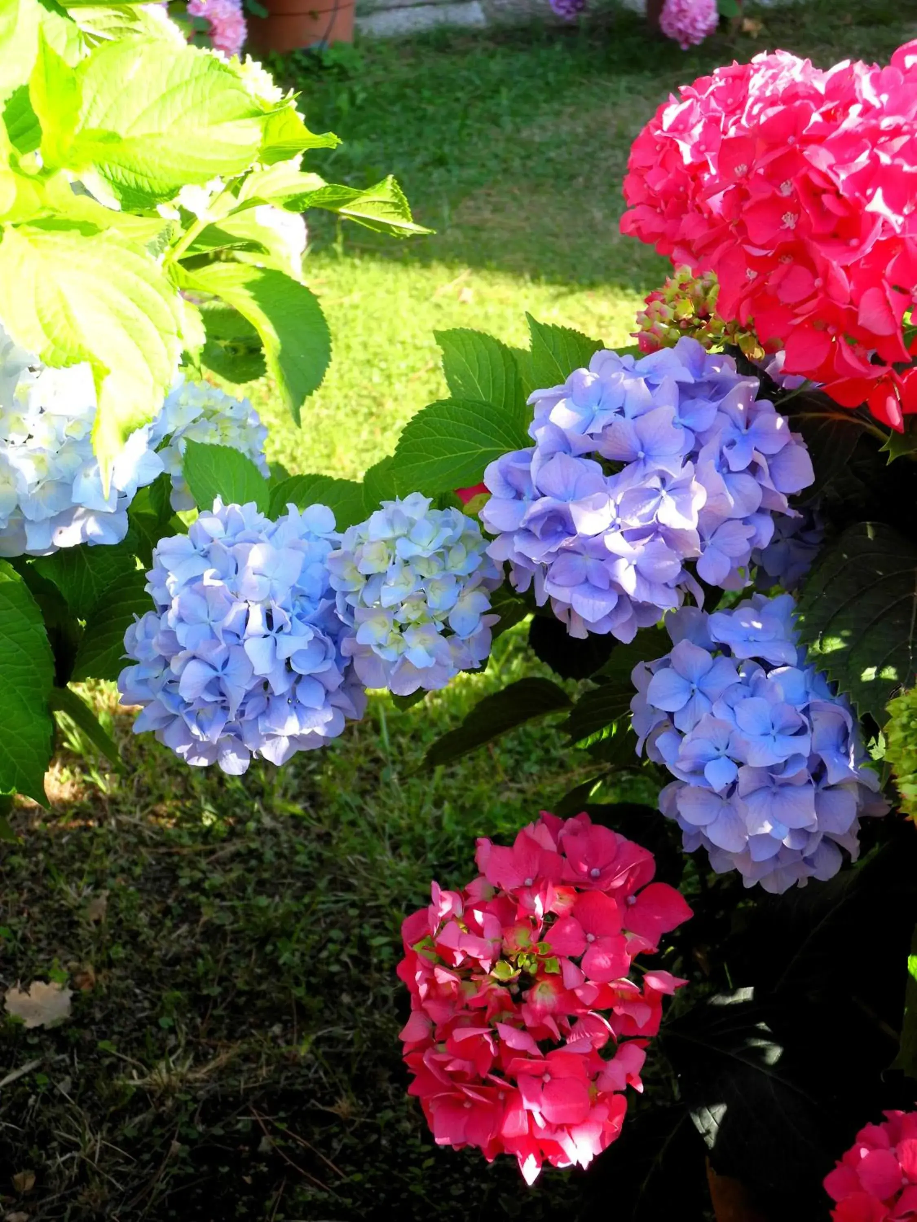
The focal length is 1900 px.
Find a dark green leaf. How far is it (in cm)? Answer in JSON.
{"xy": [742, 1089], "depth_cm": 102.9}
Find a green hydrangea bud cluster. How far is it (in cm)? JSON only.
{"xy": [690, 317], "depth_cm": 98.5}
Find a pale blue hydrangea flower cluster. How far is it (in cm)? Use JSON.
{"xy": [642, 486], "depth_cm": 86.1}
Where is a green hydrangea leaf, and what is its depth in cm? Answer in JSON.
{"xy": [162, 120], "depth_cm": 80.5}
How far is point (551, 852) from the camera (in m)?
1.003
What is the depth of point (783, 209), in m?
0.843
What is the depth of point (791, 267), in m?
0.844
